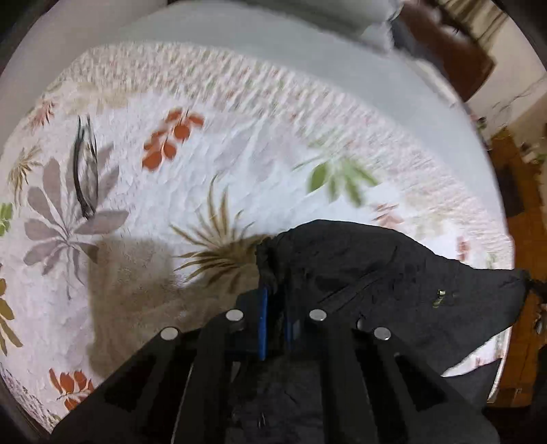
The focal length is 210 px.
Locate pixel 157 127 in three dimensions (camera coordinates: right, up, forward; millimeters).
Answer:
(-146, 122, 212)

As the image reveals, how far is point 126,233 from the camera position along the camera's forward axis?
17.0 centimetres

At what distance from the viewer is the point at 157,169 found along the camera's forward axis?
199mm

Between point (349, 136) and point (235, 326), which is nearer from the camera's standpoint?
point (235, 326)

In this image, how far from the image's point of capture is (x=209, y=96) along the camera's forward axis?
0.827 feet

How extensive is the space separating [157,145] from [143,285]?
157 mm

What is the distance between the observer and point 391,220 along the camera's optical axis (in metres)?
0.304

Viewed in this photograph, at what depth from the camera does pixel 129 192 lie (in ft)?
0.594

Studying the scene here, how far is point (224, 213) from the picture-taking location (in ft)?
0.700

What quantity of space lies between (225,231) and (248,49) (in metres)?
0.384

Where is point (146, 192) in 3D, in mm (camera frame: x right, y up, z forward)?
(-133, 33, 188)

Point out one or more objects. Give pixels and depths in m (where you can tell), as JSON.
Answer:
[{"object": "black pants", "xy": [376, 273]}, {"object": "floral quilt", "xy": [239, 143], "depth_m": 0.244}]

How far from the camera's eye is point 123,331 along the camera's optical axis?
5.62 inches

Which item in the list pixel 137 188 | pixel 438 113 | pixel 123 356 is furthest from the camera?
pixel 438 113

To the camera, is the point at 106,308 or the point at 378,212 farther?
the point at 378,212

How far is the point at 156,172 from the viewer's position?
0.650ft

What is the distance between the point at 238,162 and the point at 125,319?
0.693 feet

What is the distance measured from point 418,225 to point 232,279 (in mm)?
339
